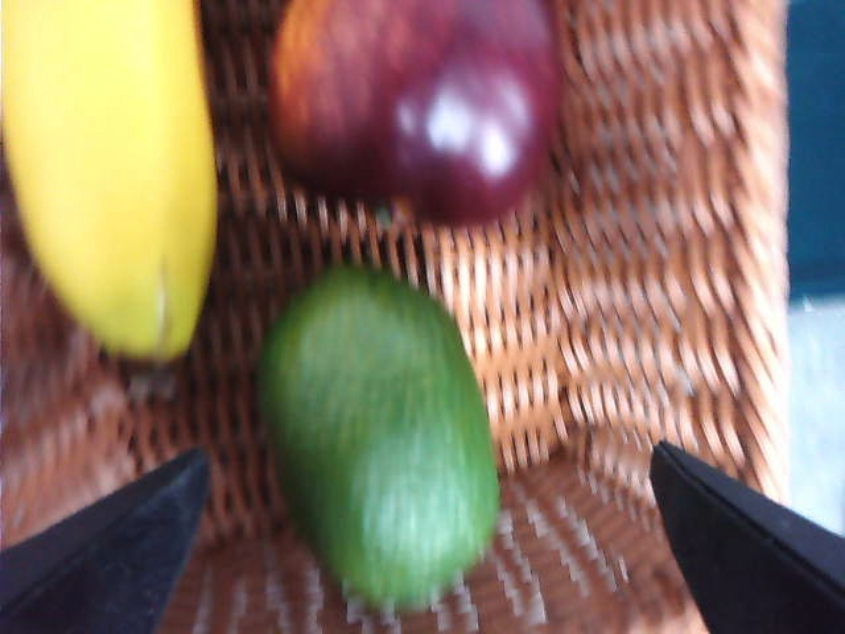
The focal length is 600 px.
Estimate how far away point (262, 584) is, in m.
0.164
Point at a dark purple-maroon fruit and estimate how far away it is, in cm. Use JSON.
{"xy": [431, 101], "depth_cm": 11.2}
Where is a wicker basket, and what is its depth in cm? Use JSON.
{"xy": [634, 264], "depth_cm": 16.2}
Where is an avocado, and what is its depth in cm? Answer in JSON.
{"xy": [376, 437], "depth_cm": 12.5}
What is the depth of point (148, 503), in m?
0.100
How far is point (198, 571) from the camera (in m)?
0.168
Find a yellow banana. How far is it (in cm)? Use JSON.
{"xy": [111, 171], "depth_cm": 11.6}
